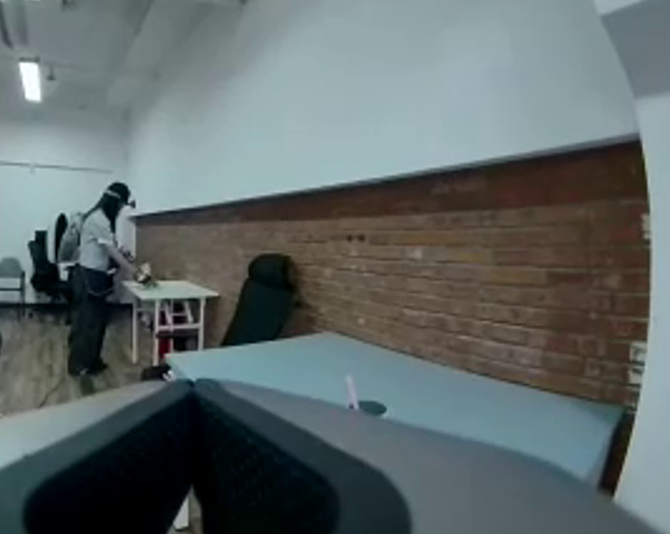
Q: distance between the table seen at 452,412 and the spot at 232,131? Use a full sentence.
The 3D distance between the table seen at 452,412 and the spot at 232,131 comes to 1.86 meters.
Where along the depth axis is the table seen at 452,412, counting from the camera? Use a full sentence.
In this image, the depth of the table seen at 452,412 is roughly 1.01 meters.
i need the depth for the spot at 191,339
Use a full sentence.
Relative to the camera, the spot at 191,339 sits at a depth of 2.71 meters.
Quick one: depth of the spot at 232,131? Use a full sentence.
The z-distance from the camera to the spot at 232,131 is 2.12 meters.
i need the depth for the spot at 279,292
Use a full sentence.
Along the camera's viewing axis, the spot at 279,292 is 1.87 meters out.
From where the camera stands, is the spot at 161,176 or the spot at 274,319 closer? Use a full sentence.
Of the spot at 274,319 and the spot at 161,176, the one nearer the lens is the spot at 274,319.
